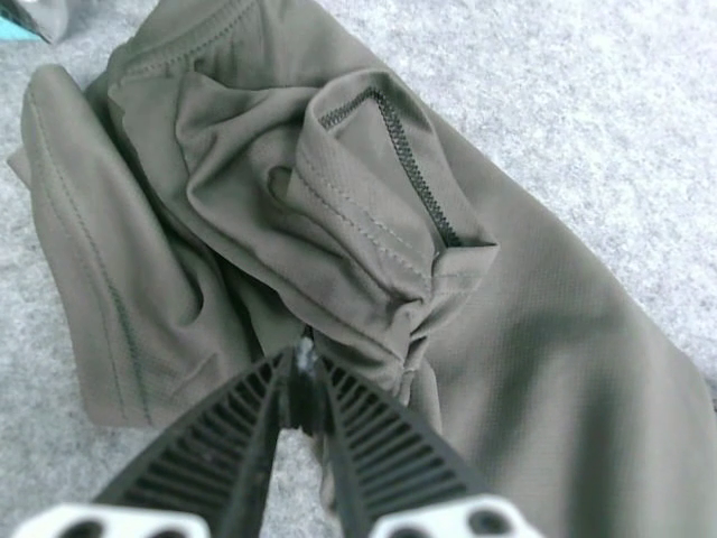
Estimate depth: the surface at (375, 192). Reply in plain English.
I'd estimate 15.0 centimeters.
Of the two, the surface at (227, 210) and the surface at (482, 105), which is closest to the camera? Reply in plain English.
the surface at (227, 210)
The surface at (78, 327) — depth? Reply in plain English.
Close to 15.4 centimeters.
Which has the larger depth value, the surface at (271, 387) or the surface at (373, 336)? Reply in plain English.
The surface at (373, 336) is further away.
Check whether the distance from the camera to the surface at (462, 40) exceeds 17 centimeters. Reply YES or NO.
YES.
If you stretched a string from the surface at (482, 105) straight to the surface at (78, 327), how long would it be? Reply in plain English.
Close to 18.9 centimeters.
